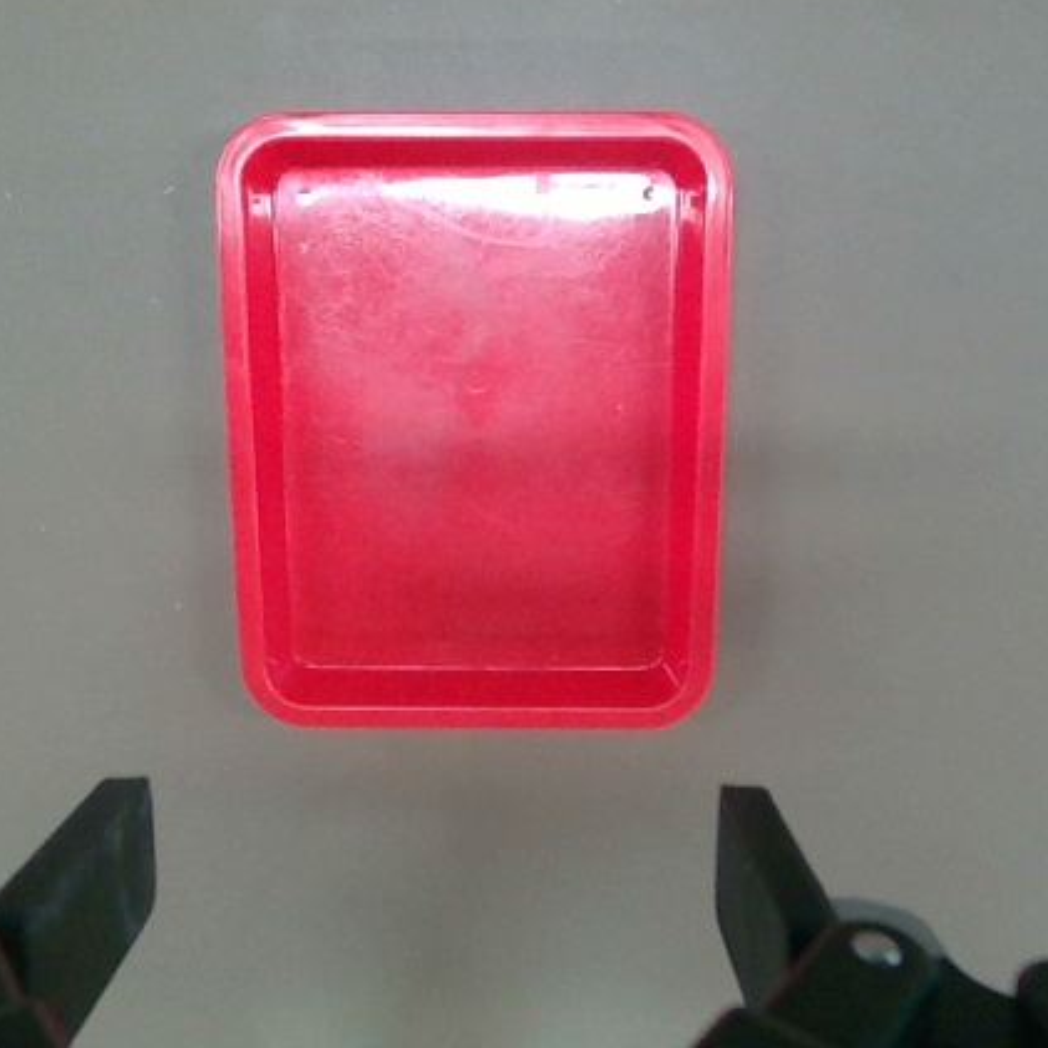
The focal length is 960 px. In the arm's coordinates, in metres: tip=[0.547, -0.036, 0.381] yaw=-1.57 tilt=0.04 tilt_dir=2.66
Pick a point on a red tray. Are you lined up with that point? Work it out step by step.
Red tray: pixel (473, 428)
Going straight down, the gripper lands at: (495, 457)
Offset right in the image: about -0.013 m
Offset up in the image: about 0.016 m
Image right, in the arm's axes = (cos(yaw), sin(yaw)) = (cos(-1.57), sin(-1.57)) = (0.001, -1.000)
Image up, in the arm's axes = (-sin(yaw), cos(yaw)) = (1.000, 0.001)
Move = offset right * image right + offset up * image up = -0.013 * (0.001, -1.000) + 0.016 * (1.000, 0.001) = (0.016, 0.013) m
Goal = tip + move = (0.547, -0.036) + (0.016, 0.013) = (0.563, -0.023) m
Distance to move = sqrt(0.016^2 + 0.013^2) = 0.021 m
Lined up (within 0.02 m)? 0.021 >= 0.02, so no
